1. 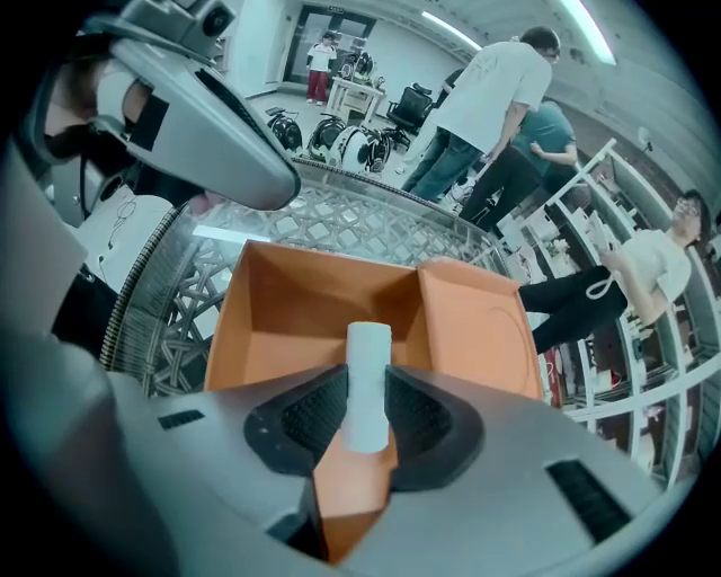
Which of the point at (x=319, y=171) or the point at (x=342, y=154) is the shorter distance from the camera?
The point at (x=319, y=171) is closest.
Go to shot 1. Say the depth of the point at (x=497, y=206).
4.4 ft from the camera.
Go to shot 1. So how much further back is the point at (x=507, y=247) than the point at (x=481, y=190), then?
Looks like 1.4 ft.
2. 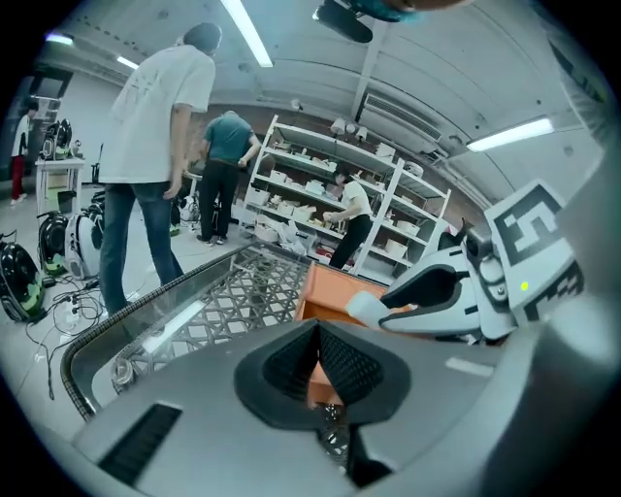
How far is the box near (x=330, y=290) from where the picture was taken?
0.9 ft from the camera.
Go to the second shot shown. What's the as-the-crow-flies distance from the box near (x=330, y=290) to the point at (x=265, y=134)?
Around 10.3 ft, point to point.
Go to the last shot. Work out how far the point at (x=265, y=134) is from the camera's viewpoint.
7.5 ft, roughly.
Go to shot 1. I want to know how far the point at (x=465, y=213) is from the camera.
4.9 ft, roughly.
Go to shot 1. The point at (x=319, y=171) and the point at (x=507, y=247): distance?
Looks like 7.5 ft.
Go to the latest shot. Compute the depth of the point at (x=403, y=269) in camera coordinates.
I'd estimate 7.8 ft.
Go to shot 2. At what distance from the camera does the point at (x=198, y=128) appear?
7.4 ft or so.
